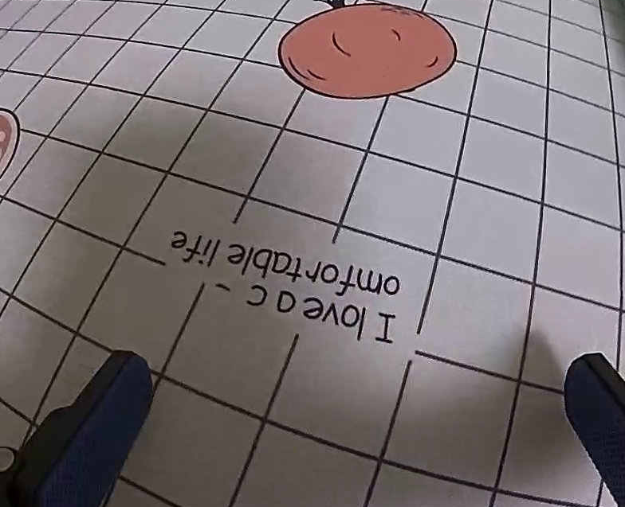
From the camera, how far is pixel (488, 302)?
126 mm
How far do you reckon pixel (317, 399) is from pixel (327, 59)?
124 mm
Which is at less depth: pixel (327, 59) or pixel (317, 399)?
Pixel (317, 399)
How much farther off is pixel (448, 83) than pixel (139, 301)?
38 mm
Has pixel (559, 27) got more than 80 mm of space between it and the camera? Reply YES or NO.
YES
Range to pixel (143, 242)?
139 mm
